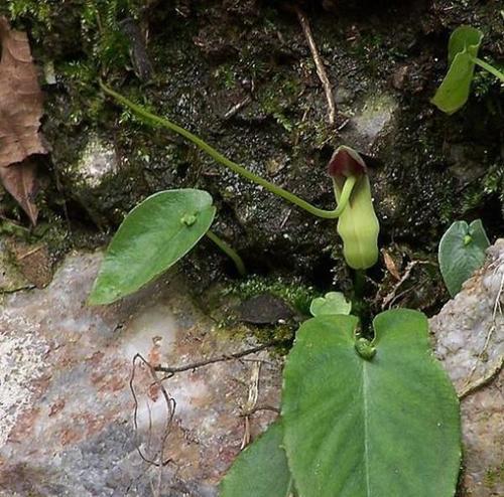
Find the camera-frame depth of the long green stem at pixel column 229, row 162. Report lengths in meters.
0.391
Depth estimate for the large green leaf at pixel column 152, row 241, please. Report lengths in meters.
0.396
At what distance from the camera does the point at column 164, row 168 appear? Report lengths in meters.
0.431
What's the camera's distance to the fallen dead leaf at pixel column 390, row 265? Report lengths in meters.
0.405
